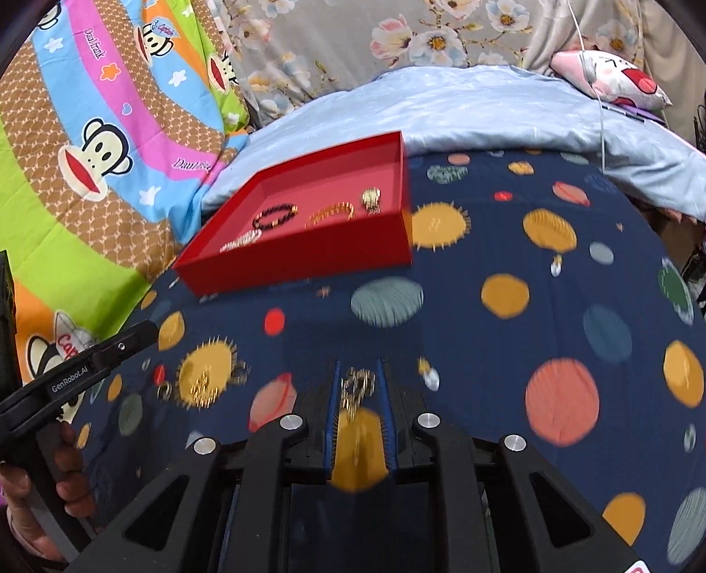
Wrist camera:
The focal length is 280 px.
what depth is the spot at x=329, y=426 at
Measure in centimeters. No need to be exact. about 8 cm
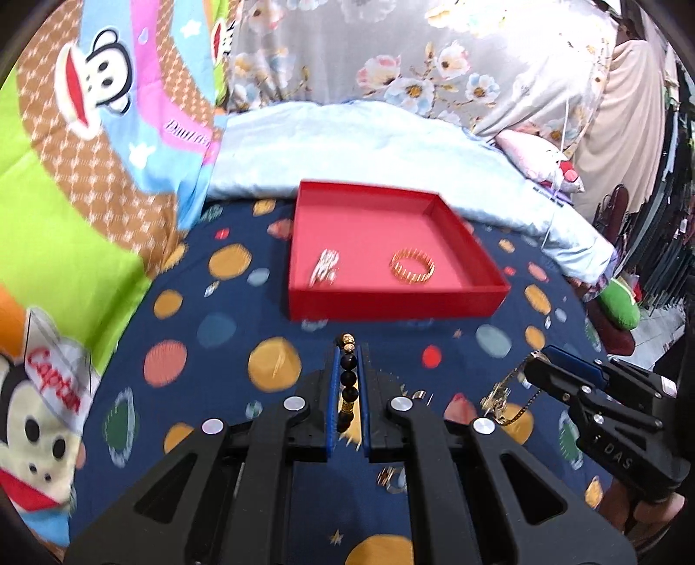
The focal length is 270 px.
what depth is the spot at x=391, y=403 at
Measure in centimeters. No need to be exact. about 8 cm
